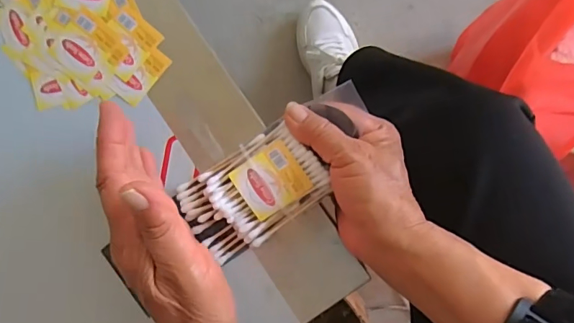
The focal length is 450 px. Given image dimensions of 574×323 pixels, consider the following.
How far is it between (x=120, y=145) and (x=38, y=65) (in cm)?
12.1

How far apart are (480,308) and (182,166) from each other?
208 millimetres

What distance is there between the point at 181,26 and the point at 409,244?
214 mm

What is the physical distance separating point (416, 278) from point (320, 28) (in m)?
0.529

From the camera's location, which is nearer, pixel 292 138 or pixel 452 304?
pixel 452 304

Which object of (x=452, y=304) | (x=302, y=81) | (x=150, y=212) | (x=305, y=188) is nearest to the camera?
(x=150, y=212)

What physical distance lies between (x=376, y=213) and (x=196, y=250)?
0.358ft

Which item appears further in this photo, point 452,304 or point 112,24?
point 112,24

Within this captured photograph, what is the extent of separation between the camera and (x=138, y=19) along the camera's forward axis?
1.054ft

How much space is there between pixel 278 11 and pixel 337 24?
122 millimetres

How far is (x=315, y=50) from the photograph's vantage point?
2.238 ft

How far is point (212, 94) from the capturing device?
1.041 ft

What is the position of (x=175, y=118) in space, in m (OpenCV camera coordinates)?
(-0.080, -0.031, 0.321)

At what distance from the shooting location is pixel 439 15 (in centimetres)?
77.6

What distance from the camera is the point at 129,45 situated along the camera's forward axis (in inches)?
12.60

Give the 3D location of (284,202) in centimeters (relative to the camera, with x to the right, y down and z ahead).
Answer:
(-0.2, 2.7, 30.1)

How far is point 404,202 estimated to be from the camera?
0.276 m

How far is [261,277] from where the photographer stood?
0.314 metres

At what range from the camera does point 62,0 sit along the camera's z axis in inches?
12.67

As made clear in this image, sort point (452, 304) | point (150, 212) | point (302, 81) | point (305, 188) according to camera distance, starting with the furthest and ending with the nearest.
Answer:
point (302, 81)
point (305, 188)
point (452, 304)
point (150, 212)

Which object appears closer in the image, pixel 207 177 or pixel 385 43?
pixel 207 177

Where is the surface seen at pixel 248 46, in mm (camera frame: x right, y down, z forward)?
(-67, -202, 786)

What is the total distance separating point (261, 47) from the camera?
0.784m
